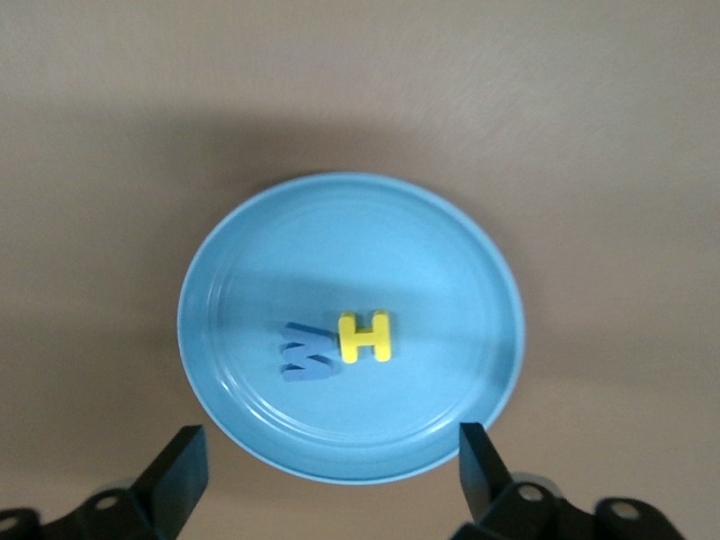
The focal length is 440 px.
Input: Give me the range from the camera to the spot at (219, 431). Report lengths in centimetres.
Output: 30.4 cm
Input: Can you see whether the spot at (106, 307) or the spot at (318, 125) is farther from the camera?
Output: The spot at (106, 307)
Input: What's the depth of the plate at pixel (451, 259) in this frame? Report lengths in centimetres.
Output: 24.7 cm
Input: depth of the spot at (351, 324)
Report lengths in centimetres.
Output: 26.0 cm
